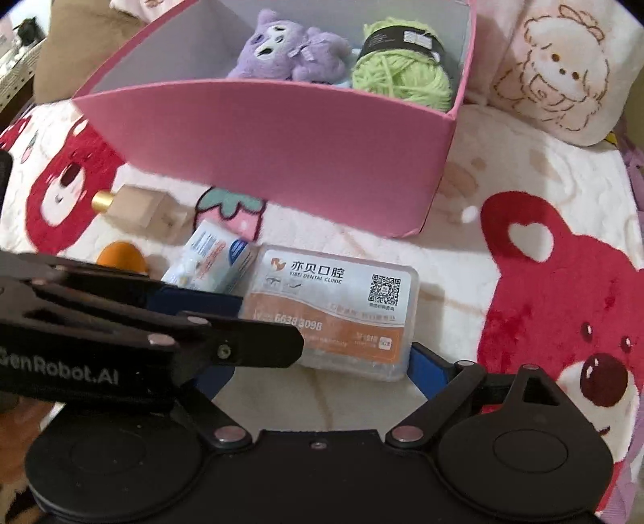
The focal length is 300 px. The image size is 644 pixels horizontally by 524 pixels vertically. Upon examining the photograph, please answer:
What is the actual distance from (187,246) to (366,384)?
0.466ft

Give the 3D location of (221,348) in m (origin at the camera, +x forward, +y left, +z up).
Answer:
(0.098, 0.034, -0.024)

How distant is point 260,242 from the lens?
201mm

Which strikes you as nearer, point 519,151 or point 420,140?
point 420,140

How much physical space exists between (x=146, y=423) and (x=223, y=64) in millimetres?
387

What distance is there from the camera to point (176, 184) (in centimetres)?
23.4

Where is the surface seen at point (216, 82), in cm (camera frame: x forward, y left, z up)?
(10.5, 4.5, 8.6)

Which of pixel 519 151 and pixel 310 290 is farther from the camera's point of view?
pixel 519 151

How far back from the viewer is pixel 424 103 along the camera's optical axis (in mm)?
161

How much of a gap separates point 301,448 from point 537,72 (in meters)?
0.310

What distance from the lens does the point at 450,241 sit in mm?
179

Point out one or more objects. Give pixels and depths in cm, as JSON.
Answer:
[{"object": "dental floss box", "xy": [334, 315], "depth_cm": 13.2}]

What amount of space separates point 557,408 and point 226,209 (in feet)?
0.738

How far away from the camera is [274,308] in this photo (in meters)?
0.141

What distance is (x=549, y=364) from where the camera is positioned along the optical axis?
0.140 meters

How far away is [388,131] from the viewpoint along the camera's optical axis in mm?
101

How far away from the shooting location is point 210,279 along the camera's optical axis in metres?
0.174

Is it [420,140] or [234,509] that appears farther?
[420,140]
